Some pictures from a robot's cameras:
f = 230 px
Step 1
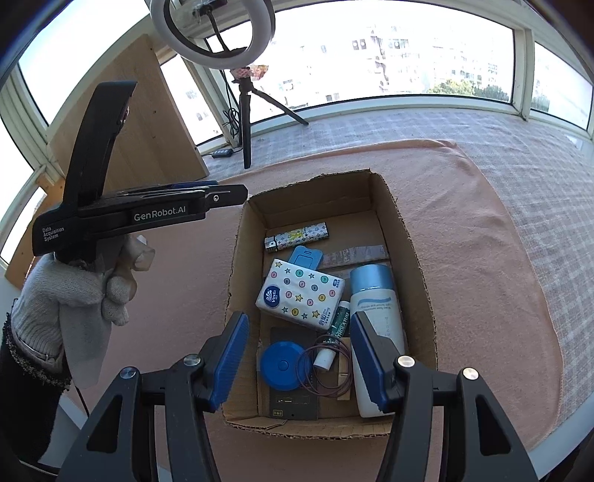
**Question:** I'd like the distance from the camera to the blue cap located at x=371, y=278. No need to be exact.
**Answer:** The blue cap located at x=371, y=278 is at a depth of 21cm.

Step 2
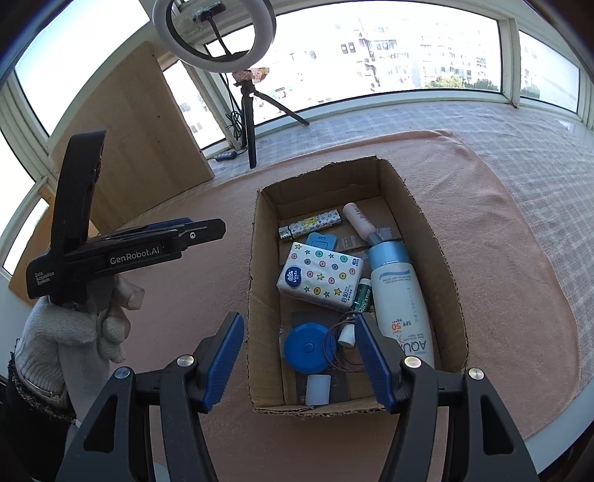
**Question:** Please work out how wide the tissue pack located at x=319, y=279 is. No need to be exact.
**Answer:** A grasp on the tissue pack located at x=319, y=279 requires a jaw opening of about 7cm.

